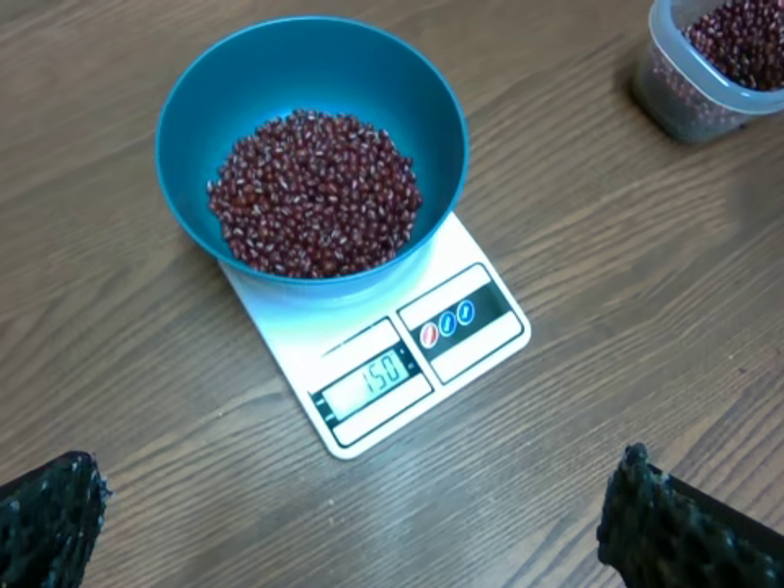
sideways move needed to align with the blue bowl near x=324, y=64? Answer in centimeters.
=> Estimate: 2.4 centimeters left.
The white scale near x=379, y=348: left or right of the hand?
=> Going by the photo, right.
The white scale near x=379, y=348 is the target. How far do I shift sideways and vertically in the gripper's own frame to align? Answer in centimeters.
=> The gripper should go 1.1 centimeters right and 10.4 centimeters down.
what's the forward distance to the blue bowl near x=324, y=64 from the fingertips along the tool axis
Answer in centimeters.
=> 29.4 centimeters from the fingertips.
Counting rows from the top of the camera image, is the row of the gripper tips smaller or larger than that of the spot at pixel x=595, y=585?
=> The row number is smaller for the gripper tips.
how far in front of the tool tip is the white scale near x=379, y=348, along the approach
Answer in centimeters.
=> Around 21.3 centimeters forward.
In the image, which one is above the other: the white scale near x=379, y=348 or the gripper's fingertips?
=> The white scale near x=379, y=348 appears above the gripper's fingertips in the image.
